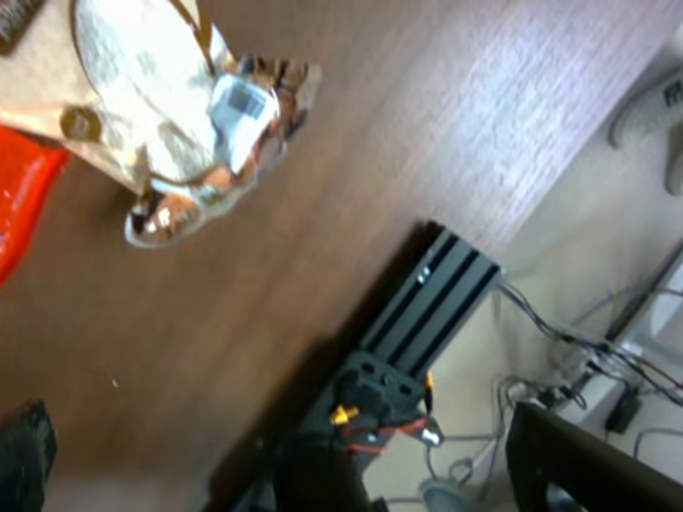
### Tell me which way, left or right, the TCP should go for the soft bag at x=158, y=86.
Left.

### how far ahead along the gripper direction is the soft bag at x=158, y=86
214 millimeters.

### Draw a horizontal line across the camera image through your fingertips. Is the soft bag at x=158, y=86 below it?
No.

